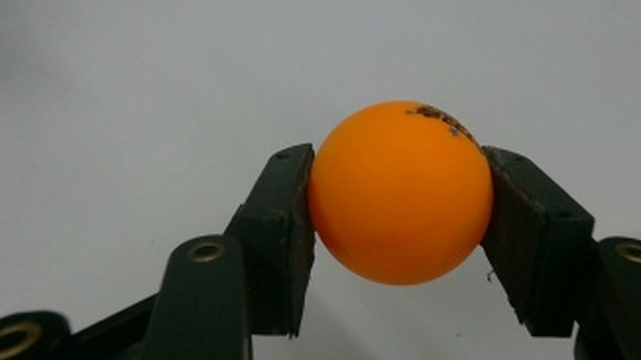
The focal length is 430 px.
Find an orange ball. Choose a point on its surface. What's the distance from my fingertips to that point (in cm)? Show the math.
Where the fingertips would meet: at (394, 179), depth ≈ 11.2 cm
Orange ball: at (400, 180), depth ≈ 6.7 cm
Ahead = object depth − fingertip depth = 6.7 − 11.2 = -4.5 cm
Right of the fingertips ≈ -0.3 cm
Down from the fingertips ≈ -0.3 cm
Distance = √(ahead² + right² + down²) = √((-4.5)² + (-0.3)² + (-0.3)²) = 4.5 cm
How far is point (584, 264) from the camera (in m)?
0.068
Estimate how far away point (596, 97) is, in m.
0.229
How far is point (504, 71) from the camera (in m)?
0.231
